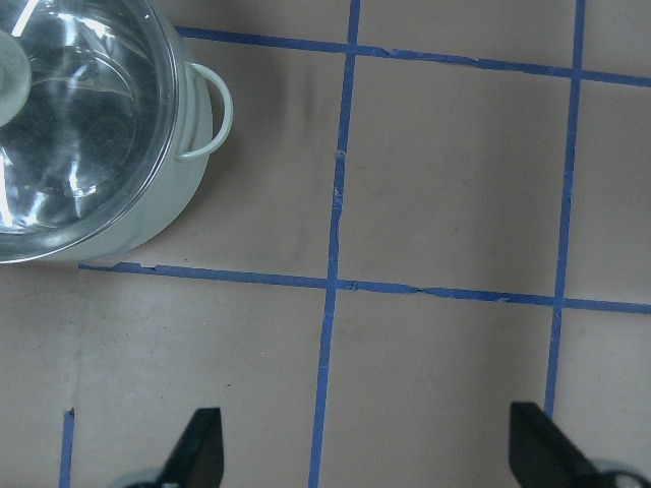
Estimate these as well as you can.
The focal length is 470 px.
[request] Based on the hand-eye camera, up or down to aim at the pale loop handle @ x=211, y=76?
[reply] up
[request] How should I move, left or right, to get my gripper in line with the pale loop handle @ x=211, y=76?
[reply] left
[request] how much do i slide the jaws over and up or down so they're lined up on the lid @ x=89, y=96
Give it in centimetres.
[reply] 20.5 centimeters to the left and 15.4 centimeters up
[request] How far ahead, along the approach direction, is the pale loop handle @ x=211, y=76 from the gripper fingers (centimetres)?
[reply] 20.7 centimeters
